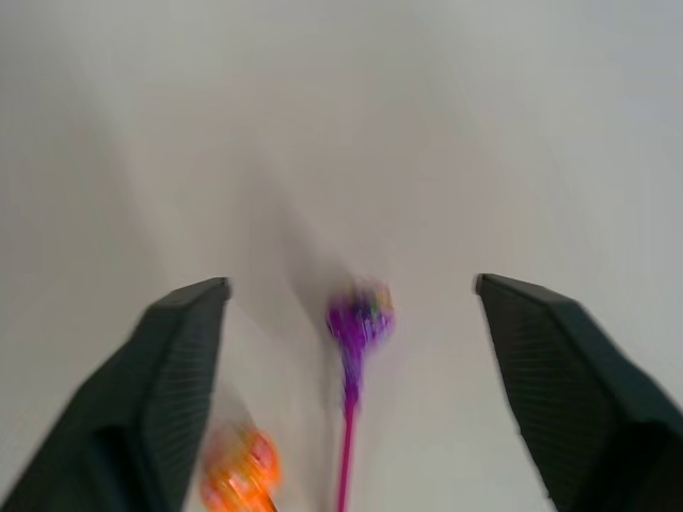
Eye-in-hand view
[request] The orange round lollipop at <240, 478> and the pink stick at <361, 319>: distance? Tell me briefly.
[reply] From the orange round lollipop at <240, 478> to the pink stick at <361, 319> it is 0.065 metres.
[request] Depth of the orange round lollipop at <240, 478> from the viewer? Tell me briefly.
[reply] From the lens, the orange round lollipop at <240, 478> is about 0.135 metres away.
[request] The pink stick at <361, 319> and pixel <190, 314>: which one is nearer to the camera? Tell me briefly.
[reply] Of the pink stick at <361, 319> and pixel <190, 314>, the shallower in depth is pixel <190, 314>.
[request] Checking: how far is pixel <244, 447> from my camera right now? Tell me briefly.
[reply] Relative to the camera, pixel <244, 447> sits at a depth of 0.140 metres.
